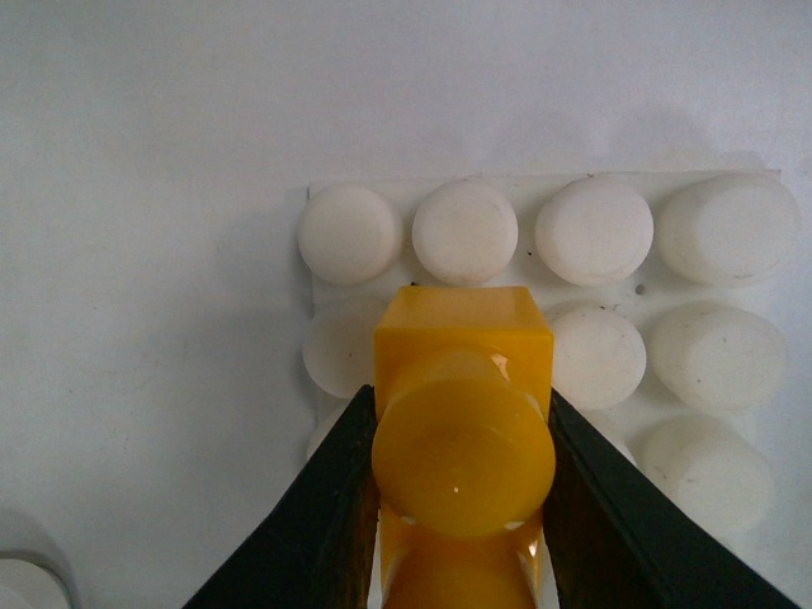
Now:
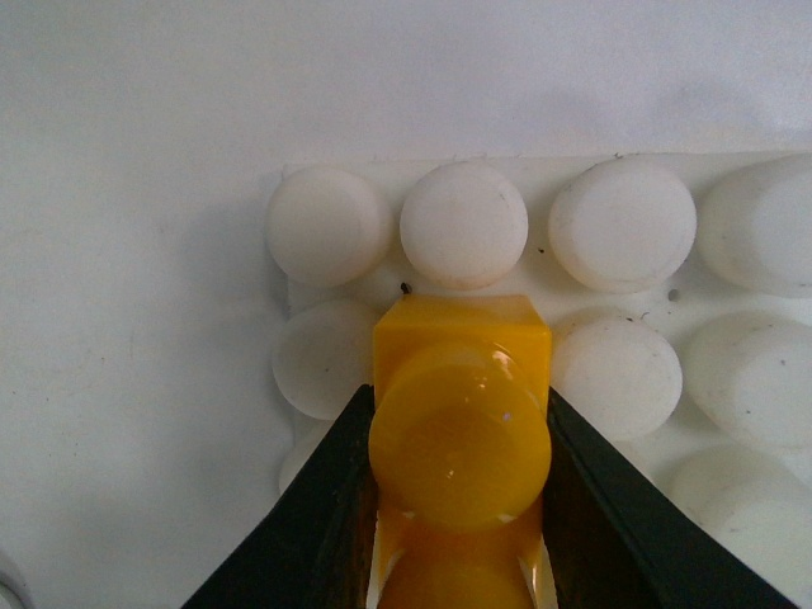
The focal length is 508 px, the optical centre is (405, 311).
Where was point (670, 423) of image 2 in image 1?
[638, 393]
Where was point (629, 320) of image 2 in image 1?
[602, 308]
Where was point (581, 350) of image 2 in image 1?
[563, 333]
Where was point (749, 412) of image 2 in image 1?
[699, 381]
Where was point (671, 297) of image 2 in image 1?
[638, 291]
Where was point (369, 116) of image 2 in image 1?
[382, 140]
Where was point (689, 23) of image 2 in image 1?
[645, 66]
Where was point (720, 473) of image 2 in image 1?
[679, 435]
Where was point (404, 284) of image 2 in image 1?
[413, 282]
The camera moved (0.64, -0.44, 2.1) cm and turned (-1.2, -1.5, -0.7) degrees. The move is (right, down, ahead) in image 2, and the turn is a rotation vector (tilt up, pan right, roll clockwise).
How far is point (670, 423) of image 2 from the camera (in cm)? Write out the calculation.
In image 1: (638, 393)
Lens distortion: small
Corrected for the turn = (638, 393) rotated by (1.2, 1.5, 0.7) degrees = (653, 386)
Disparity in y = 386 - 423 = -37 px
Pixels from centre = 386 - 311 = 75 px
Depth = (focal length · move down - pixels from centre · move ahead) / disparity = (508 · (-0.44) - 75 · 2.1) / (-37) = (-223.52 - 157.5) / (-37) = -381.02 / (-37) = 10.3 cm
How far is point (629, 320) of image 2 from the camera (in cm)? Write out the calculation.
In image 1: (602, 308)
Lens distortion: small
Corrected for the turn = (602, 308) rotated by (1.2, 1.5, 0.7) degrees = (618, 300)
Disparity in y = 300 - 320 = -20 px
Pixels from centre = 300 - 311 = -11 px
Depth = (focal length · move down - pixels from centre · move ahead) / disparity = (508 · (-0.44) - (-11) · 2.1) / (-20) = (-223.52 - (-23.1)) / (-20) = -200.42 / (-20) = 10.0 cm
